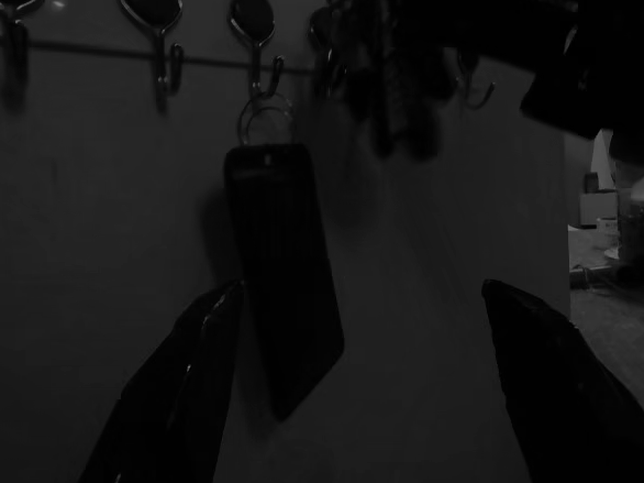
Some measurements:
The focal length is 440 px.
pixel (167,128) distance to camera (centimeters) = 14.7
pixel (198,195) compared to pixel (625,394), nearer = pixel (625,394)
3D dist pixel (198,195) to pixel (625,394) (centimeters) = 13.5
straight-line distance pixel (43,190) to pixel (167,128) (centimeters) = 4.3
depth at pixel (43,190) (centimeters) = 12.0
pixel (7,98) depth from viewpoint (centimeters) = 11.4
